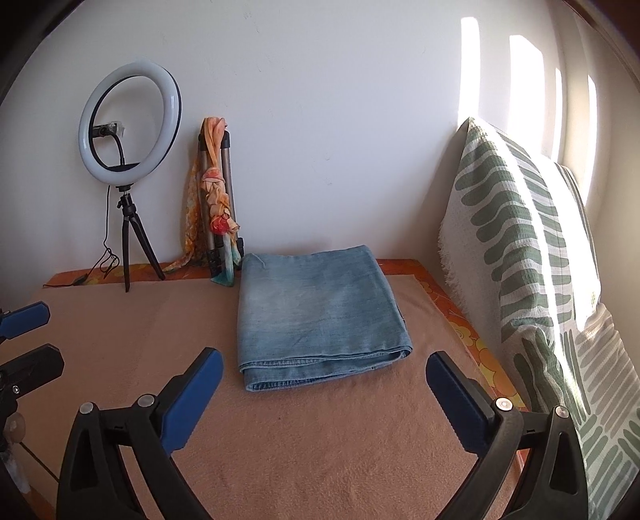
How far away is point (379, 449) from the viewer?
22.6cm

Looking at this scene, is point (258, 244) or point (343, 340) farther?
point (258, 244)

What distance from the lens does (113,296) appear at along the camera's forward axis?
0.393 metres

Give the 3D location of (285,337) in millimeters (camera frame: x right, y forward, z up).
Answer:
(-51, 327, -81)

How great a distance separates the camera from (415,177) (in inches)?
20.05

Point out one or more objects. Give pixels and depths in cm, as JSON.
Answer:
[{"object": "leaf-print pillow", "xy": [516, 256], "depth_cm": 36.3}, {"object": "worktop", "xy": [304, 460], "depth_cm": 21.0}]

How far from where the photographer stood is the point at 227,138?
363 millimetres

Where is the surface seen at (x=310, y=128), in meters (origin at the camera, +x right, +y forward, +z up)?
(-0.026, 0.423, 0.295)

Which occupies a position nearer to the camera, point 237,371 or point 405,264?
point 237,371

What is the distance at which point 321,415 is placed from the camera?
26.4 cm

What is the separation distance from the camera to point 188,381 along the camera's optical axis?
0.257 feet

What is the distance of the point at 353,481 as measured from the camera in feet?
0.628

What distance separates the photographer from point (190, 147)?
395mm

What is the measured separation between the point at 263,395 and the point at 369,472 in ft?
0.522

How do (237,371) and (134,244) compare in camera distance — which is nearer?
(237,371)

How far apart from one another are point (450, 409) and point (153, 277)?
0.582 m

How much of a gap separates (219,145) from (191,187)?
0.378ft

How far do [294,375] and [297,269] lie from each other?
0.695 feet
